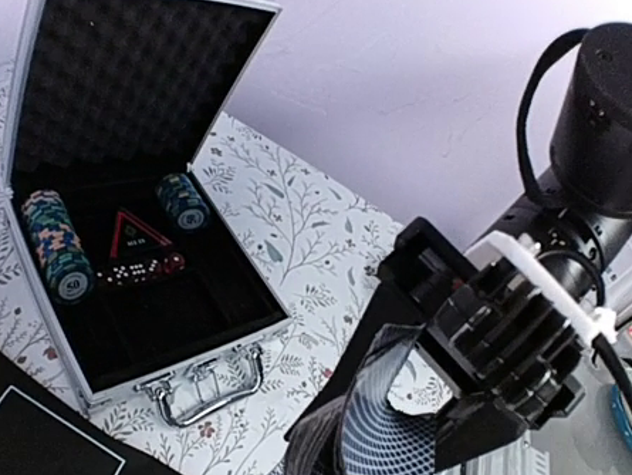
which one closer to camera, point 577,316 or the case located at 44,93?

point 577,316

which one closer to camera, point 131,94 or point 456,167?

point 131,94

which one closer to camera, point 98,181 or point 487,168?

point 98,181

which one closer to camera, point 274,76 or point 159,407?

point 159,407

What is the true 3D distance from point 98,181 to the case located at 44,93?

11.7cm

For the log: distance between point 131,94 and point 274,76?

36.2cm

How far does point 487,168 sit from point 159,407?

58.5cm

